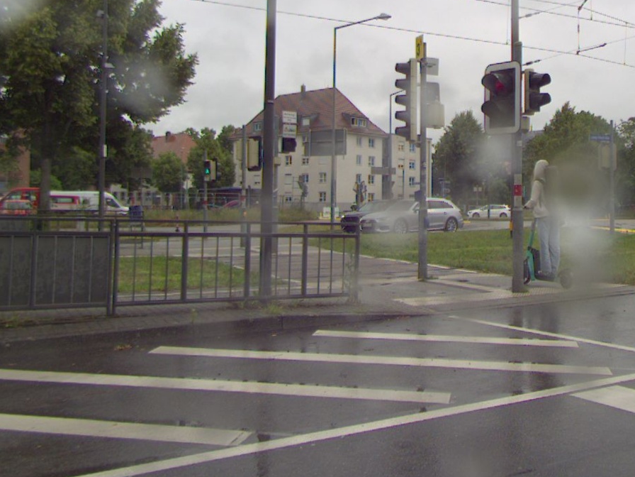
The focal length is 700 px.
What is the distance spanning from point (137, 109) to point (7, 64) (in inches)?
197

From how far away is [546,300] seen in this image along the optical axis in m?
10.5

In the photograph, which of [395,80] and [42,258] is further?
[395,80]

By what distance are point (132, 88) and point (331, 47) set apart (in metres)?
9.28

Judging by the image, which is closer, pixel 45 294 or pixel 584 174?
pixel 45 294

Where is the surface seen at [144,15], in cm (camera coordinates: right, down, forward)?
(-712, -896, 2957)

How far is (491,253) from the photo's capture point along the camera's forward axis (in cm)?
1565

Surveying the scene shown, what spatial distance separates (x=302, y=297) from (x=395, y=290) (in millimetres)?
1562

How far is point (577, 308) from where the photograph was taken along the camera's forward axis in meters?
10.1

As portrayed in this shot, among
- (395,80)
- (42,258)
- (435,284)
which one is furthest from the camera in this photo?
(395,80)

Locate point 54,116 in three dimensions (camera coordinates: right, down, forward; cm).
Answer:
(-1114, -506, 3120)

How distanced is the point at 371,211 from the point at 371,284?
627 inches

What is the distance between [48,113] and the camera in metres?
30.2

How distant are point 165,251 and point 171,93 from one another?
52.7 feet

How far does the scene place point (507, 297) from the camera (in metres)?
9.13

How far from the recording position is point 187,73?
30655 millimetres

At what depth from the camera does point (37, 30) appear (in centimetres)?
2469

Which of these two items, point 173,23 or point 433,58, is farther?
point 173,23

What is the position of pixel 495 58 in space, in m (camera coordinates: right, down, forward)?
(2.54, -2.46, 9.58)

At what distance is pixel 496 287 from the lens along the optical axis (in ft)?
32.2

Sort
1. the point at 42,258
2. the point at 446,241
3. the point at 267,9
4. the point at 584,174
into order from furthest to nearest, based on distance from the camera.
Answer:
1. the point at 584,174
2. the point at 446,241
3. the point at 267,9
4. the point at 42,258

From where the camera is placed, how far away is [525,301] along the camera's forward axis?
10455mm

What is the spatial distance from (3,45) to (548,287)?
2221 cm
